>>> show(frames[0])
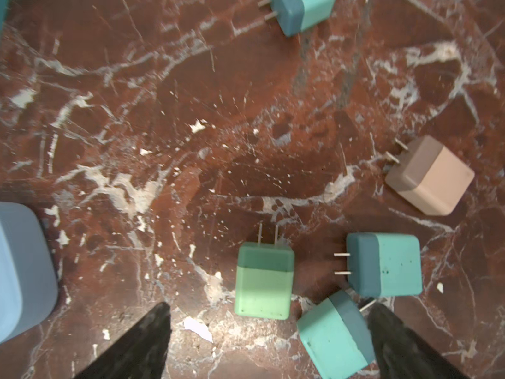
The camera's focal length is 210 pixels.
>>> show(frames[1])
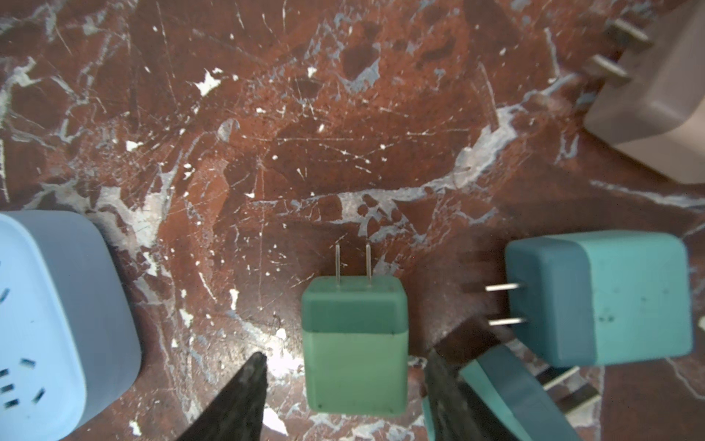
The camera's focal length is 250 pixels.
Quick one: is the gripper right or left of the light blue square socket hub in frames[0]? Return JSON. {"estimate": "left"}
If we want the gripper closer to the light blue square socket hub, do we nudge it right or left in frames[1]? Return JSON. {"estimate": "left"}
